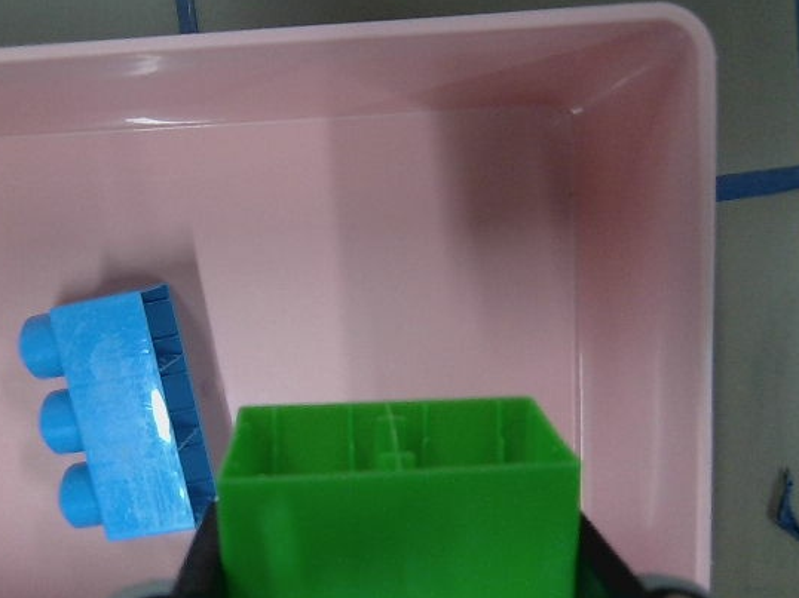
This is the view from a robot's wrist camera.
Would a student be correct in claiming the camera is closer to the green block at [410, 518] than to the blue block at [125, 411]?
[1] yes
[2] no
1
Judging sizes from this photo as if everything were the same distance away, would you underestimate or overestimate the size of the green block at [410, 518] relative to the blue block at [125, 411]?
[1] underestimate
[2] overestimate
2
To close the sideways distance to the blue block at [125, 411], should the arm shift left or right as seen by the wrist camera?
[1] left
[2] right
1
